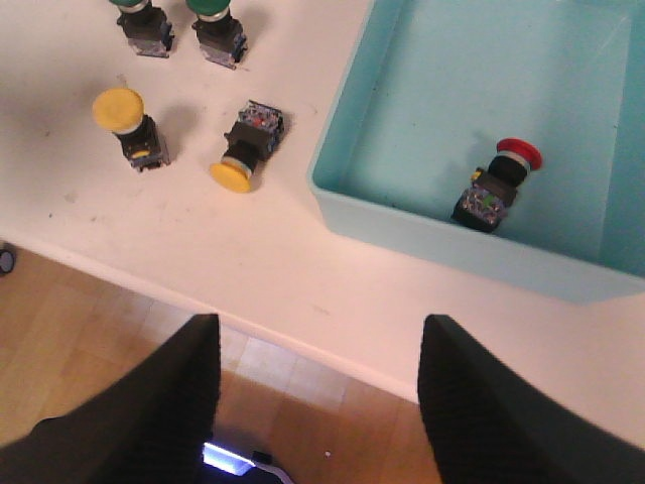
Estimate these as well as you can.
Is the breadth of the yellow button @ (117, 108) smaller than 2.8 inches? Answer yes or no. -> Yes.
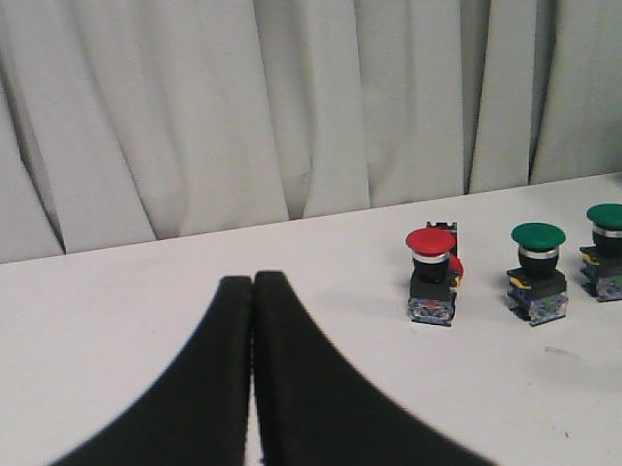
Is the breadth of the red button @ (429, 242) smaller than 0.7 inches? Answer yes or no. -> No.
